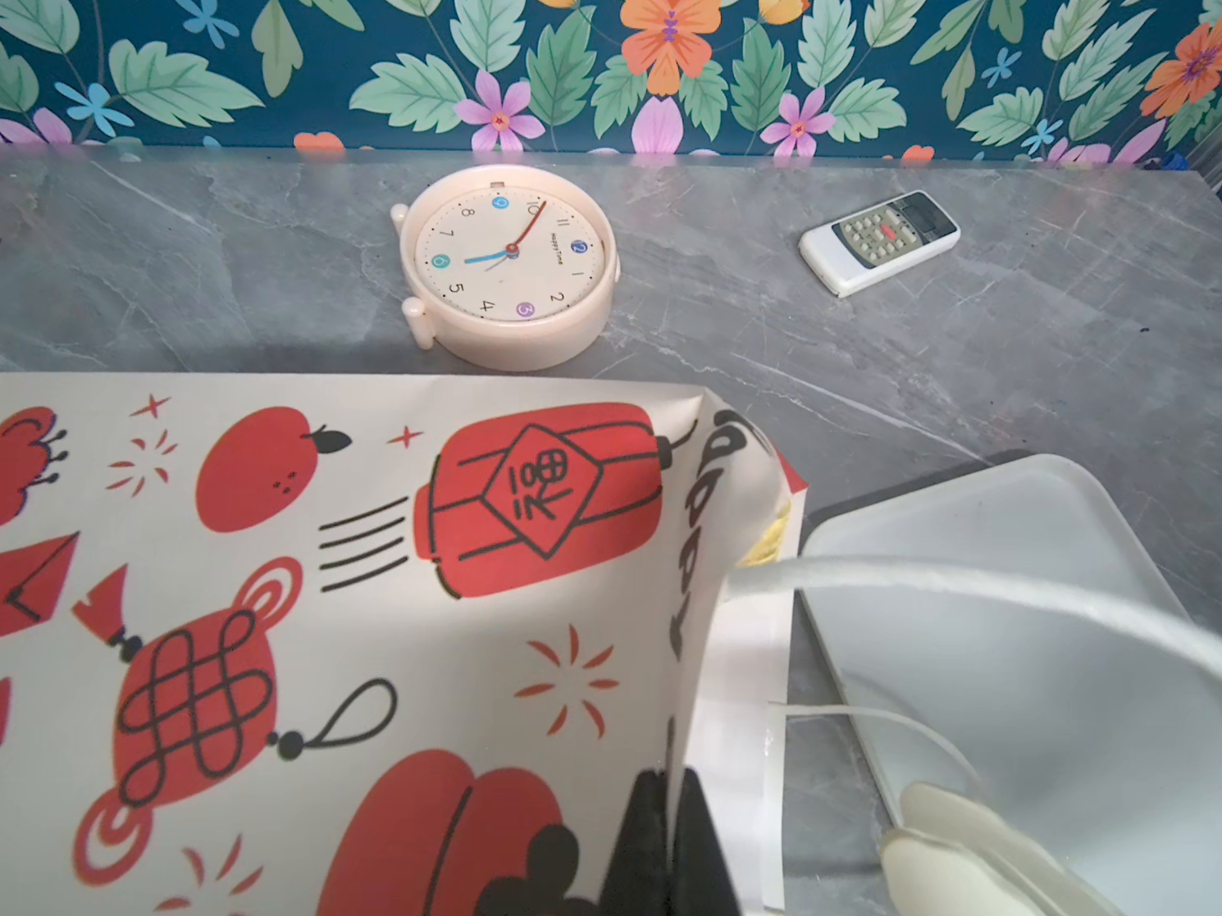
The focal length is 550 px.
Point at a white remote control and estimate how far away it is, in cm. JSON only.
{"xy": [886, 238], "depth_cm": 41.0}
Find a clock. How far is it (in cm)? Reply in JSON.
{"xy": [503, 234], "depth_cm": 33.4}
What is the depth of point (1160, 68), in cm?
48.7
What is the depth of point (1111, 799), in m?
0.274
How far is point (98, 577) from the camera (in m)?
0.199
